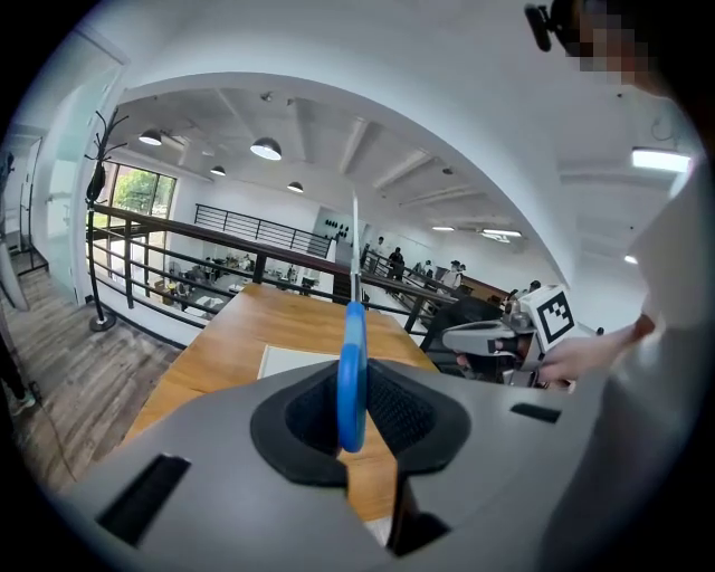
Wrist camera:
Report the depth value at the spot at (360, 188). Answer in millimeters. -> 5990
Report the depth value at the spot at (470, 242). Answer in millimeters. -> 5479
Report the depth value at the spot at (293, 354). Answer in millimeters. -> 450
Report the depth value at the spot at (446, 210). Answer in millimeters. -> 5495
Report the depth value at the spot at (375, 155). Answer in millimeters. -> 4081
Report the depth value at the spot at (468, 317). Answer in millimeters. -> 729
